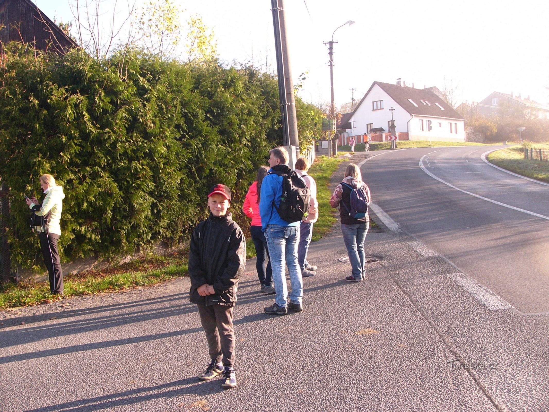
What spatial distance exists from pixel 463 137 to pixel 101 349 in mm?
70759

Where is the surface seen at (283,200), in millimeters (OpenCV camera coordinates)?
(102, -63, 4801)

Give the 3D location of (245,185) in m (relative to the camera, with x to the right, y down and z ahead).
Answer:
(-0.68, -0.47, 9.79)

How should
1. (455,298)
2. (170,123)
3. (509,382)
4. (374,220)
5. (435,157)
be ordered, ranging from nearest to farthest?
(509,382) → (455,298) → (170,123) → (374,220) → (435,157)

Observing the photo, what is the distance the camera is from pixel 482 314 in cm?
454

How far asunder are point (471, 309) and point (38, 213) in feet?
18.8

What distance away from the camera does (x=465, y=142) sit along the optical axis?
191ft

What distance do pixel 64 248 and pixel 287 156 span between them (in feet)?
13.2

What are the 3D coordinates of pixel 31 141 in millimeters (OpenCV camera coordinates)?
(-3591, -953, 6246)

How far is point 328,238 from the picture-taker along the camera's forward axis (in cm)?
932

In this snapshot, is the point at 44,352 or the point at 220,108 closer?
the point at 44,352

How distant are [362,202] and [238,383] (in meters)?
3.42

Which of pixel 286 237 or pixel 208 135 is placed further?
pixel 208 135

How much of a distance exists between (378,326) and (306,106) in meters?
9.28

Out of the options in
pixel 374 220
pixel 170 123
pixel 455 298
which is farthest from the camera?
pixel 374 220

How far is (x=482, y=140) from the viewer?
213 ft

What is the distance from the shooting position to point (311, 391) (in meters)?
3.24

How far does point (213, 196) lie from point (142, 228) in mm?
4168

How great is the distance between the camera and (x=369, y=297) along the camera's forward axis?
536 centimetres

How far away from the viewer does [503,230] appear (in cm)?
882

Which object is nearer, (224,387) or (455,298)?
(224,387)

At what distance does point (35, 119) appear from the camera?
629cm

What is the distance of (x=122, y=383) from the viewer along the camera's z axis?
355cm
